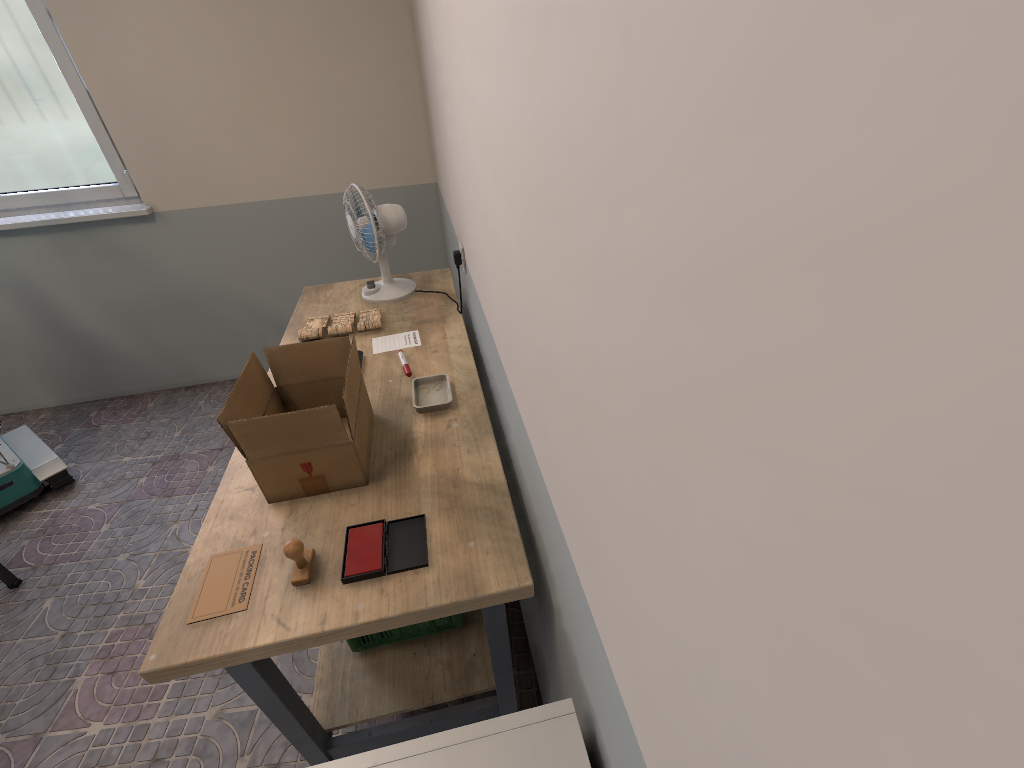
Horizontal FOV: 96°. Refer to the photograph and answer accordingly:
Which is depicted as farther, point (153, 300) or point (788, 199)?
point (153, 300)

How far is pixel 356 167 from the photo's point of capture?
92.55 inches

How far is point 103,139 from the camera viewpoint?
7.006 feet

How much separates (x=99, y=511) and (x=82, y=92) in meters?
1.85

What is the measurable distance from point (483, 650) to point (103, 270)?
105.32 inches

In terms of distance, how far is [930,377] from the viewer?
4.30 inches

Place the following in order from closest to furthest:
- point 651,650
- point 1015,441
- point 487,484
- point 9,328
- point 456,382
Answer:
point 1015,441 < point 651,650 < point 487,484 < point 456,382 < point 9,328

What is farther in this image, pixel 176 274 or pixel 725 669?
pixel 176 274

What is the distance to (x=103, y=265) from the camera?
2.36 metres

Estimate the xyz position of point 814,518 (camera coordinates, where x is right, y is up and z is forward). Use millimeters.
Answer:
(101, -45, 154)

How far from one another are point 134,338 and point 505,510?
2768mm

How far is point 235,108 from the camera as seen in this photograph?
2.12 m

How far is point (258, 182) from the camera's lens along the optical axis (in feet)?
7.55

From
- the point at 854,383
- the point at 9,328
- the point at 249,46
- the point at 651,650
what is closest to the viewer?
the point at 854,383

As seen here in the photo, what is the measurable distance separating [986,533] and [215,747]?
178.1 centimetres

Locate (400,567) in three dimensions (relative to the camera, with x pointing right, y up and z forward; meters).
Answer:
(-0.192, -0.316, 0.792)

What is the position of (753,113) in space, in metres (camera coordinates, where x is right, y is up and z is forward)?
(0.079, 0.089, 0.151)

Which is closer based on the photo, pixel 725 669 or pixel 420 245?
pixel 725 669

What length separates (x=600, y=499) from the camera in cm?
40.0

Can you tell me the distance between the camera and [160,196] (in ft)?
7.38

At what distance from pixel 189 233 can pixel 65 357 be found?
1071mm

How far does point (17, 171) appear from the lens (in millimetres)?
3462

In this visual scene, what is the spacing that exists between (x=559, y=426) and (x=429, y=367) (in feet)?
2.83
